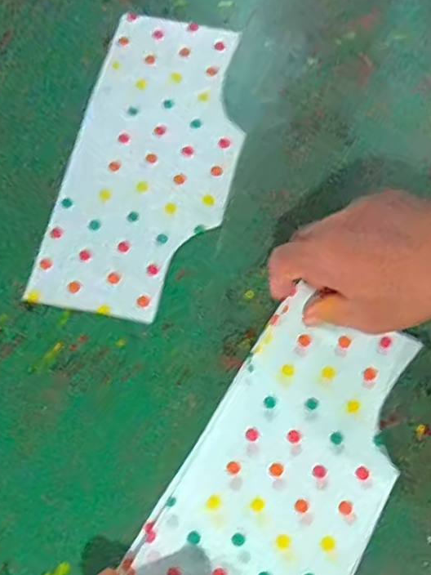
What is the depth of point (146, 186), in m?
0.503
